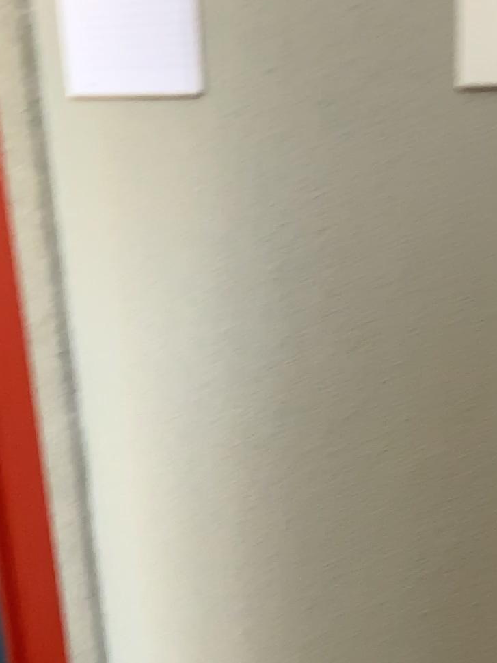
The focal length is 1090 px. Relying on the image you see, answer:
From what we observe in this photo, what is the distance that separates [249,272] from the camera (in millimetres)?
1354

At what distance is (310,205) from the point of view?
128 centimetres

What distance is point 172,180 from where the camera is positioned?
1382 millimetres

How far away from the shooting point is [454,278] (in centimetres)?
120

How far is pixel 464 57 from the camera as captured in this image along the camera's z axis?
1.14 m

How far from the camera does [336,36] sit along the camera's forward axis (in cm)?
121

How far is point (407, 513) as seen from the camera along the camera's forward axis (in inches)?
51.7

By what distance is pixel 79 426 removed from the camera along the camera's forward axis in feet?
5.19

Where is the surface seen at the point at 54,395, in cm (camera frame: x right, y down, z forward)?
(-28, 9, 158)

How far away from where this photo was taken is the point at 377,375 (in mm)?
1288

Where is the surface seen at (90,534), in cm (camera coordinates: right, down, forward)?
(-24, 31, 163)

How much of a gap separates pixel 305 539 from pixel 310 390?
0.21m

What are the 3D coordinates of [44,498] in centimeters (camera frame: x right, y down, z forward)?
(-31, 25, 164)
